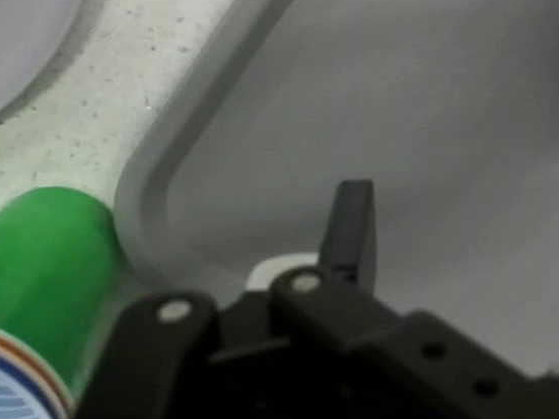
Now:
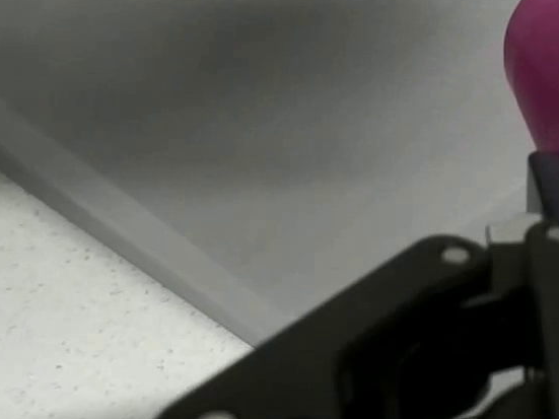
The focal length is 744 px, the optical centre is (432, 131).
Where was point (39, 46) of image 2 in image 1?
[224, 207]
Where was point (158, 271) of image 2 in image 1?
hidden
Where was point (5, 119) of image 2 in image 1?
[212, 276]
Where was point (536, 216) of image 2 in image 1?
on the gripper
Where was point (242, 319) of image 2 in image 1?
out of view
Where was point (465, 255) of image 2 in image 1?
on the gripper
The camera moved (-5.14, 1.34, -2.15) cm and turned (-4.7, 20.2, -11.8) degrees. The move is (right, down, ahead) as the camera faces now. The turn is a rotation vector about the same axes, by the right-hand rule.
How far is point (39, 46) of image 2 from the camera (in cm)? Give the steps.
Same point in image 1: (224, 207)
Lens distortion: small
With the camera's turn undone = (224, 207) rotated by (4.7, -20.2, 11.8) degrees = (-109, 71)
Parallax in x = -109 − 39 = -148 px
Pixels from centre = -109 − 432 = -541 px
Depth = (focal length × move right − pixels from centre × move ahead) / parallax = (744 × (-5.14) − (-541) × (-2.15)) / (-148) = (-3824.16 − 1163.15) / (-148) = -4987.31 / (-148) = 33.7 cm
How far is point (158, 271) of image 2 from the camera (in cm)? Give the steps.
Same point in image 1: hidden, so can't triangulate
Depth ≈ 41.3 cm
